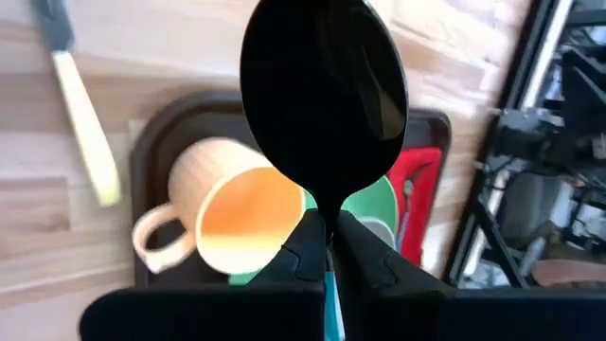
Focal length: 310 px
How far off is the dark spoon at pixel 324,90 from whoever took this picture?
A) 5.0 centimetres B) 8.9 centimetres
B
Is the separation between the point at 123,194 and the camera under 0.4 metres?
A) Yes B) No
A
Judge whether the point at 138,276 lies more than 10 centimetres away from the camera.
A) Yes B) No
A
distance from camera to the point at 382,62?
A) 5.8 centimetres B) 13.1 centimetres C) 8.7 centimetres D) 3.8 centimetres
C
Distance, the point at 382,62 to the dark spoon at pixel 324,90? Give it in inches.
0.7 inches
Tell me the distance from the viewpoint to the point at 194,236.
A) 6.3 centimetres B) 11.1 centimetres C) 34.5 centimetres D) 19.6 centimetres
D
